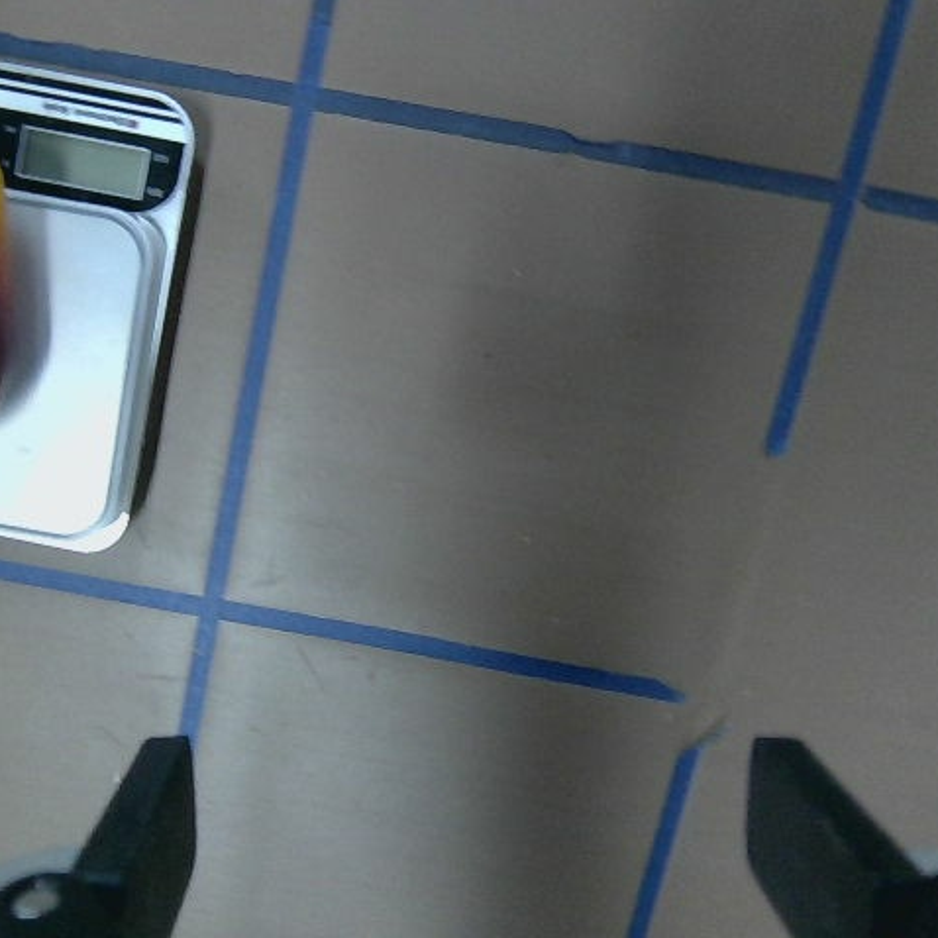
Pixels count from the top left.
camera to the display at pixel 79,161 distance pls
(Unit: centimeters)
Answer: 38.4 centimeters
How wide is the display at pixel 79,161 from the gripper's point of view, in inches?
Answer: 0.9 inches
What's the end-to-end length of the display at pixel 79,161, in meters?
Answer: 0.056 meters
